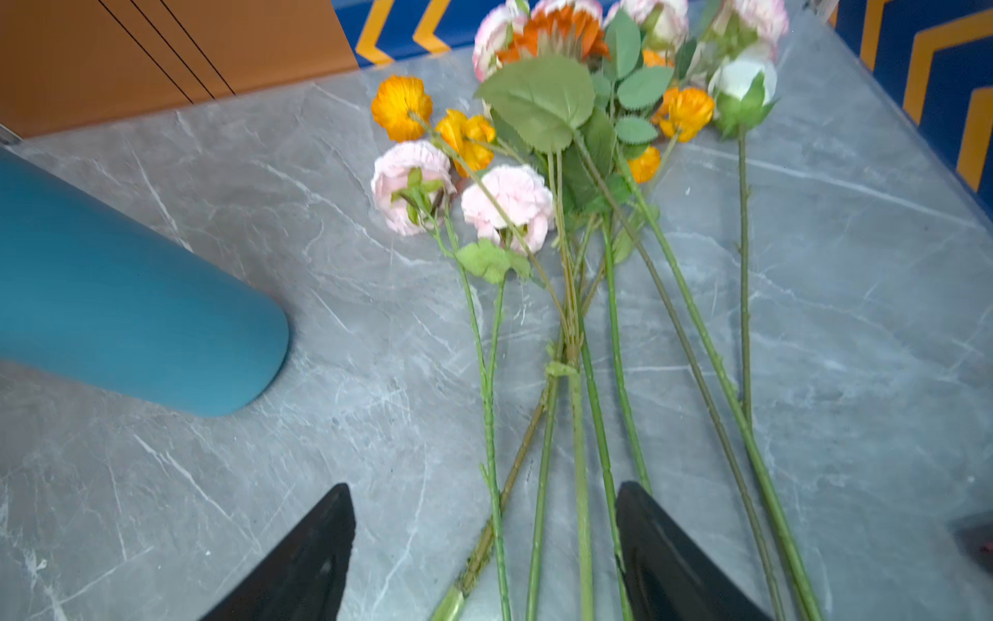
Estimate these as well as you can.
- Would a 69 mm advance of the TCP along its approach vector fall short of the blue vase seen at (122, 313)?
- yes
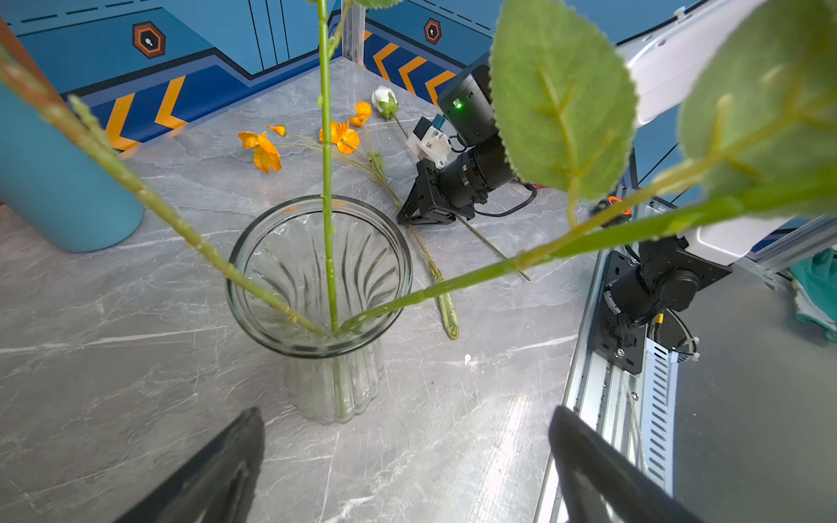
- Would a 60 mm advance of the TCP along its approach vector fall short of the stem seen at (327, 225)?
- yes
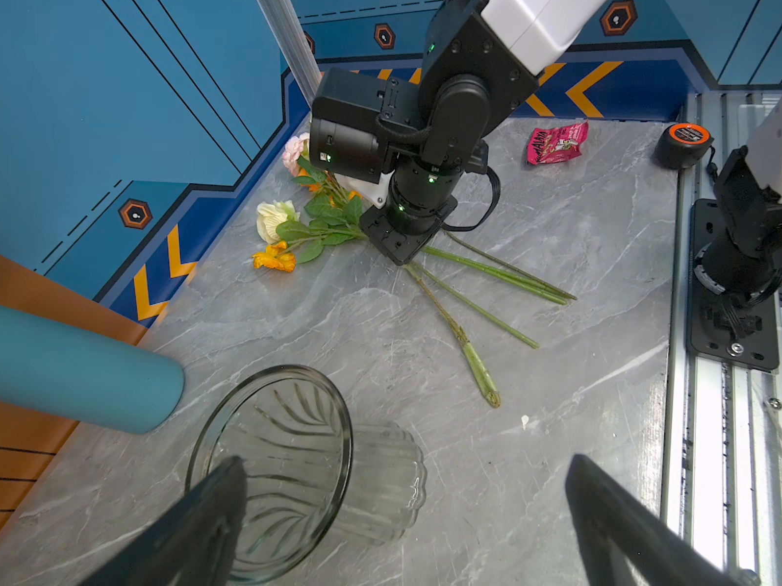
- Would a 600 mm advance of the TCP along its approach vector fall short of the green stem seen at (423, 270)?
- no
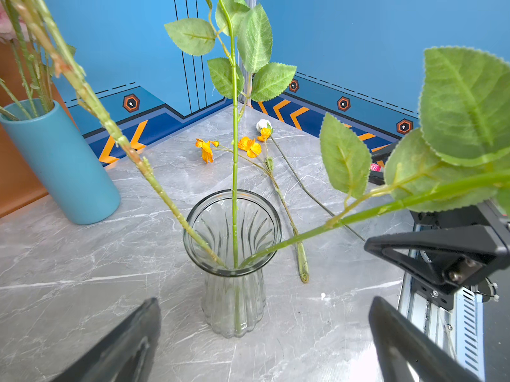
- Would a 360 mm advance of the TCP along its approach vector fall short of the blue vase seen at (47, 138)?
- no
